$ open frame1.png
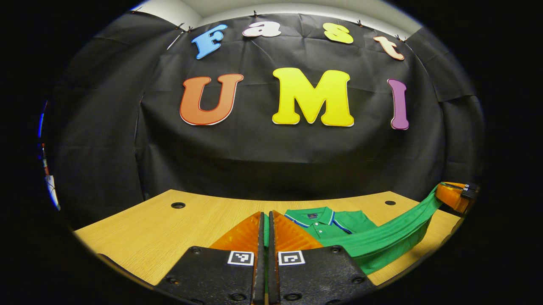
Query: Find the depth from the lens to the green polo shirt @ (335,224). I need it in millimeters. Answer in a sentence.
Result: The camera is separated from the green polo shirt @ (335,224) by 297 millimeters.
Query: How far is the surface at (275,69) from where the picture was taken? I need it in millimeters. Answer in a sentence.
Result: The surface at (275,69) has a depth from the camera of 457 millimeters.
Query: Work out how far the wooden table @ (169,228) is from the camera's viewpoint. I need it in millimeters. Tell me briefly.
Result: The wooden table @ (169,228) sits 231 millimeters from the camera.
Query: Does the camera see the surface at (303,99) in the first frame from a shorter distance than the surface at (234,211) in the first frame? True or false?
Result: False.
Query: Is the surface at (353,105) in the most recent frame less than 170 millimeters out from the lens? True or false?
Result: False.
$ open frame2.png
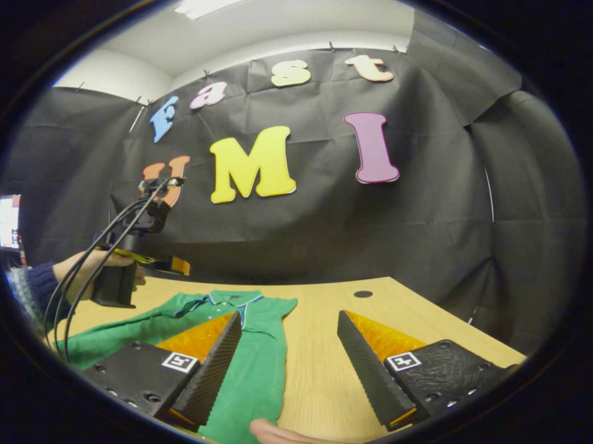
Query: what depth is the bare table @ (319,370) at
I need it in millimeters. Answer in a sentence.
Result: The bare table @ (319,370) has a depth from the camera of 212 millimeters.
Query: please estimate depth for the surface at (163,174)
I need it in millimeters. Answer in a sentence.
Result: From where the picture was taken, the surface at (163,174) is about 771 millimeters away.
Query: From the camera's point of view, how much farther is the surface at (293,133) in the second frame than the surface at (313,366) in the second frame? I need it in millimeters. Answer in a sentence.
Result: Behind the surface at (313,366) in the second frame, at a greater camera distance, sits the surface at (293,133) in the second frame, by 457 millimeters.
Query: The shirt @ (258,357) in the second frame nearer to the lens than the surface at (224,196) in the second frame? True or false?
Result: True.
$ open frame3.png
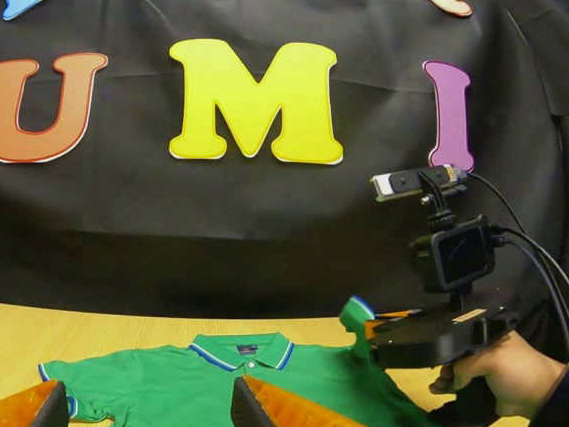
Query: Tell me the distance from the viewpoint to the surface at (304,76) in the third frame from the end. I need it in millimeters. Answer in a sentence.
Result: The camera sees the surface at (304,76) in the third frame from the end at a depth of 444 millimeters.
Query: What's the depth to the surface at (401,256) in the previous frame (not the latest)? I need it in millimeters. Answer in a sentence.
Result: Measured from the camera, the surface at (401,256) in the previous frame (not the latest) is 598 millimeters away.
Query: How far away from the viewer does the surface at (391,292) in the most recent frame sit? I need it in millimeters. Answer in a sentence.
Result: From where the picture was taken, the surface at (391,292) in the most recent frame is about 683 millimeters away.
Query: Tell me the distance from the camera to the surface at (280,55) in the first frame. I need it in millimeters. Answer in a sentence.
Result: Relative to the camera, the surface at (280,55) in the first frame sits at a depth of 448 millimeters.
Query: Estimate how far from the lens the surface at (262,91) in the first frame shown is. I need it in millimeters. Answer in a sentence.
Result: Measured from the camera, the surface at (262,91) in the first frame shown is 469 millimeters away.
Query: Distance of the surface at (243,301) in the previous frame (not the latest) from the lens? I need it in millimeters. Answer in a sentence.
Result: From the lens, the surface at (243,301) in the previous frame (not the latest) is about 492 millimeters away.
